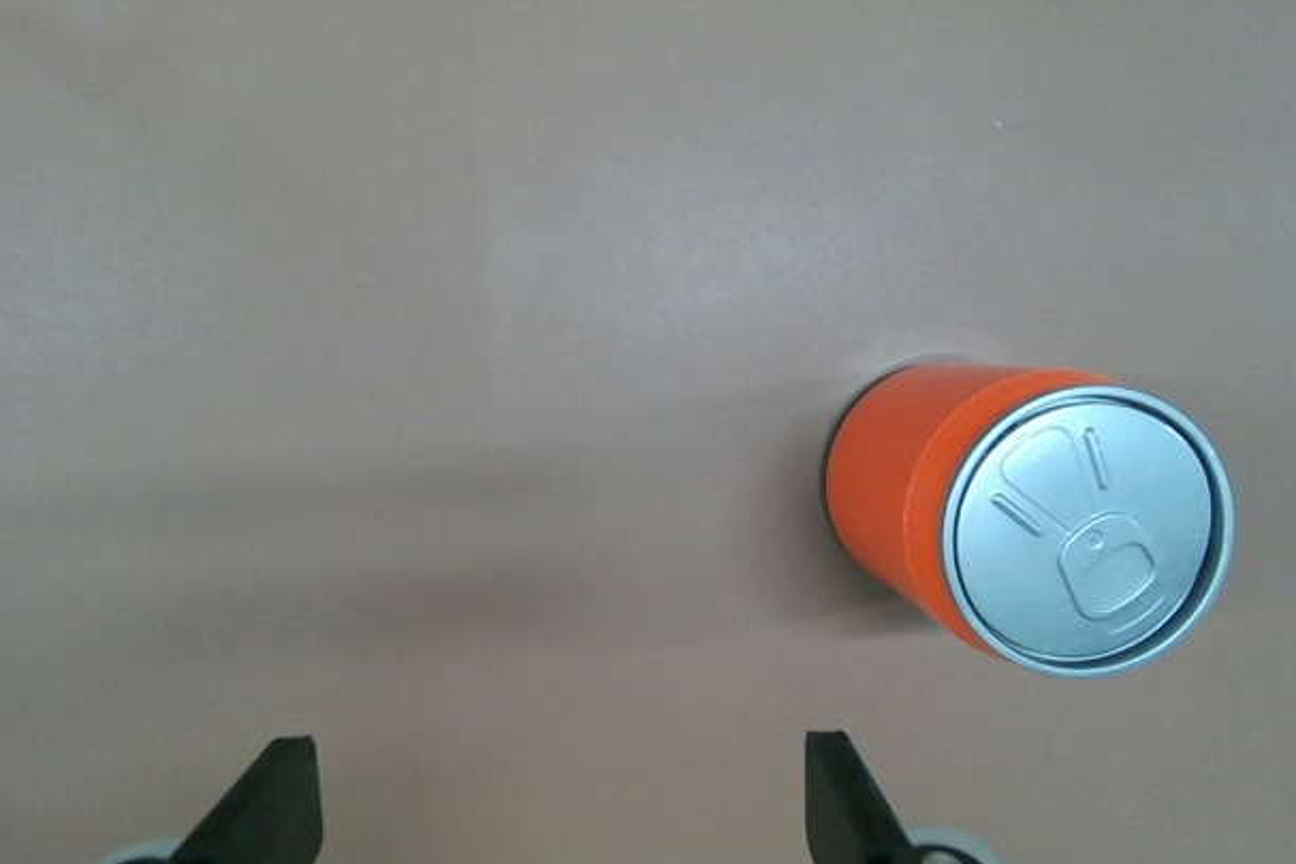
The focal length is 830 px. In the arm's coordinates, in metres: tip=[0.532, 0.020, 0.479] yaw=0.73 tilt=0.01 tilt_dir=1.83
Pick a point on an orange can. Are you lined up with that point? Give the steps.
Orange can: at (1047, 506)
Where the gripper would land: (595, 454)
Error right in the image ≈ 0.255 m
Error up in the image ≈ -0.010 m
Image right, in the arm's axes = (cos(yaw), sin(yaw)) = (cos(0.73), sin(0.73)) = (0.745, 0.667)
Image up, in the arm's axes = (-sin(yaw), cos(yaw)) = (-0.667, 0.745)
Move = error right · image right + error up · image up = 0.255 · (0.745, 0.667) + (-0.010) · (-0.667, 0.745) = (0.197, 0.163) m
New position = tip + move = (0.532, 0.020) + (0.197, 0.163) = (0.729, 0.183) m
Distance to move = √(0.197² + 0.163²) = 0.256 m
Lined up (within 0.02 m)? 0.256 ≥ 0.02, so no
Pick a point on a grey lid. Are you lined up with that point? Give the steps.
Grey lid: at (1089, 517)
Where the gripper would land: (595, 454)
Error right in the image ≈ 0.281 m
Error up in the image ≈ -0.016 m
Image right, in the arm's axes = (cos(yaw), sin(yaw)) = (cos(0.73), sin(0.73)) = (0.745, 0.667)
Image up, in the arm's axes = (-sin(yaw), cos(yaw)) = (-0.667, 0.745)
Move = error right · image right + error up · image up = 0.281 · (0.745, 0.667) + (-0.016) · (-0.667, 0.745) = (0.220, 0.176) m
New position = tip + move = (0.532, 0.020) + (0.220, 0.176) = (0.752, 0.196) m
Distance to move = √(0.220² + 0.176²) = 0.282 m
Lined up (within 0.02 m)? 0.282 ≥ 0.02, so no
